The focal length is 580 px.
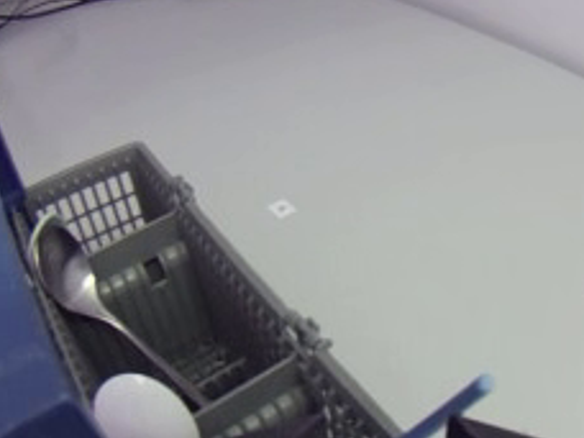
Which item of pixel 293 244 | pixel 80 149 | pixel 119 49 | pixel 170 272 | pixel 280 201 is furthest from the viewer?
pixel 119 49

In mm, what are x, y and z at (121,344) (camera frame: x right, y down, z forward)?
(-76, 53, 245)

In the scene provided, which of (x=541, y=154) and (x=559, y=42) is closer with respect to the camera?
(x=541, y=154)

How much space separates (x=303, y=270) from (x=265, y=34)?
0.423 m

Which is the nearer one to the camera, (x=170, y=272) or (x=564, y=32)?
(x=170, y=272)

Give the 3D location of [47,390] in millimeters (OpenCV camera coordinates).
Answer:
(-34, 22, 72)

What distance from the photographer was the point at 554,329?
1.045 feet

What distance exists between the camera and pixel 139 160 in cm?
29.0

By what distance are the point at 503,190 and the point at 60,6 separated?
892mm

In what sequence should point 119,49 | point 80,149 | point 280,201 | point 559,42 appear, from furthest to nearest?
point 119,49, point 559,42, point 80,149, point 280,201

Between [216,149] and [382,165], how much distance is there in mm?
147

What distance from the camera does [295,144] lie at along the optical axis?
50.0 centimetres

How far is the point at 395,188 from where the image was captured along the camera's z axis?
43.9cm

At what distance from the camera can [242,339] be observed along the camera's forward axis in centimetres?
24.2

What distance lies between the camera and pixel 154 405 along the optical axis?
0.535ft

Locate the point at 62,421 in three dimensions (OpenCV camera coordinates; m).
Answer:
(-0.032, 0.026, 0.072)

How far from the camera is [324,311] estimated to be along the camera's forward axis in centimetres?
35.2

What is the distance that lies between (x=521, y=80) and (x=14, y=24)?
866 millimetres

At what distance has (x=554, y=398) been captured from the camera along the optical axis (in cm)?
28.3

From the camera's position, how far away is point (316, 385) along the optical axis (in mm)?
187

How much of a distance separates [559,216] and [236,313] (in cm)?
27.4

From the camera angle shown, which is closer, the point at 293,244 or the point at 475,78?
the point at 293,244
